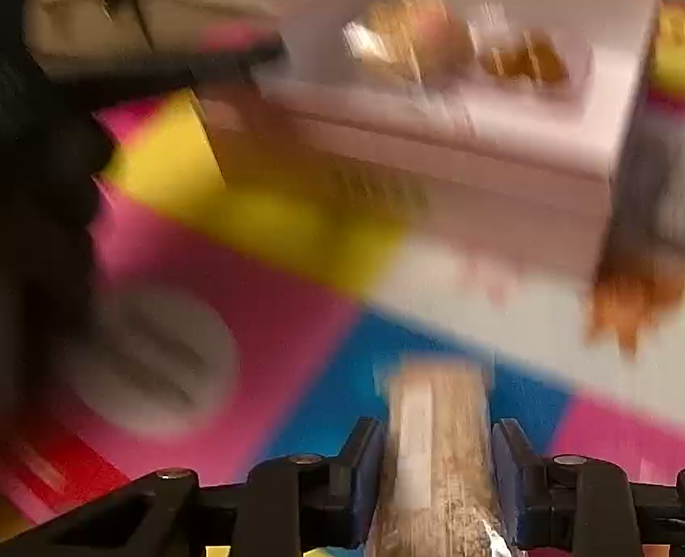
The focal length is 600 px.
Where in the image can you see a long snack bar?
(439, 462)

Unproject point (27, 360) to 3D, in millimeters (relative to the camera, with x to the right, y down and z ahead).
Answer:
(-142, 35, 240)

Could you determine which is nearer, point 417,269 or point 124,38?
point 417,269

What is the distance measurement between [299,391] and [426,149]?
0.358 ft

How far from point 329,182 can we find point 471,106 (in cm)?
11.2

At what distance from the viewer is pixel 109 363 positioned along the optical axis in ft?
0.85

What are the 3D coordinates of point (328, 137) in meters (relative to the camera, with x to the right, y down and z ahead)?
(-0.007, -0.061, 0.259)

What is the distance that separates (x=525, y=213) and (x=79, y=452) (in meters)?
0.21

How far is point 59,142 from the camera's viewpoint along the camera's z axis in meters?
0.21

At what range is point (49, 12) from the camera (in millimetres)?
1409

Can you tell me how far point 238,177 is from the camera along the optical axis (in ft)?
1.03

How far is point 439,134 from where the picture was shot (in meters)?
0.23

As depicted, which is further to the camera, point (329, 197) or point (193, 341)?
point (329, 197)

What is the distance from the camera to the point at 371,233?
285mm

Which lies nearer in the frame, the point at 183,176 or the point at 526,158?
the point at 526,158

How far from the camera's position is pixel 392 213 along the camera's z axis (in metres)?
0.28

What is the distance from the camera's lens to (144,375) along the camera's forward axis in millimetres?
252
